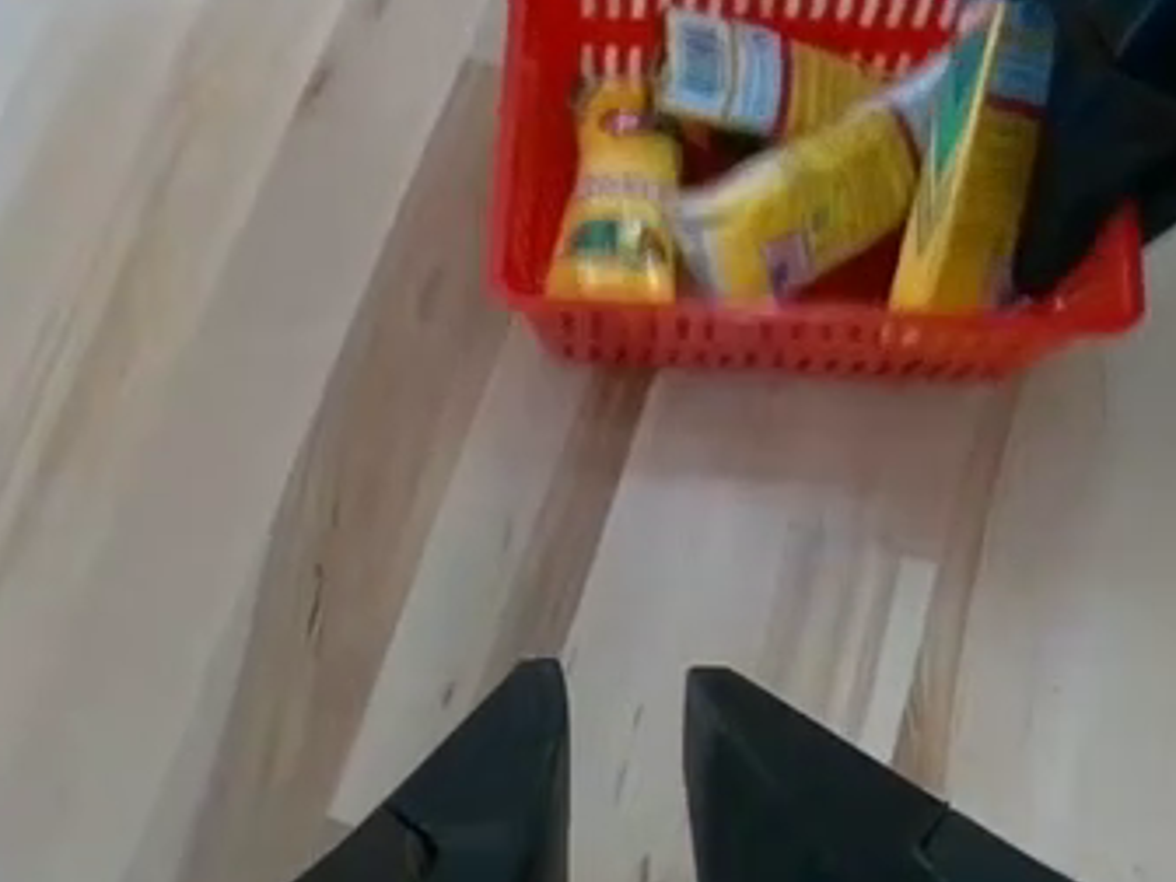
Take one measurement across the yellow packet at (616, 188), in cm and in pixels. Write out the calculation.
True size ≈ 2.5 cm
Edges: (574, 186), (672, 192)
Size in the image = √((672 - 574)² + (192 - 186)²) = 98 px
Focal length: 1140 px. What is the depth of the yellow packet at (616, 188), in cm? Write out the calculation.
Depth = focal length × true size / size in the image = 1140 × 2.5 / 98 = 29.1 cm
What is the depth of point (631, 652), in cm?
29.7
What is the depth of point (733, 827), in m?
0.09
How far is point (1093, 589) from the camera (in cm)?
29.7
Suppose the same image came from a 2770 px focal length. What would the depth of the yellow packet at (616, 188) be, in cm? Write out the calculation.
Depth = focal length × true size / size in the image = 2770 × 2.5 / 98 = 70.7 cm
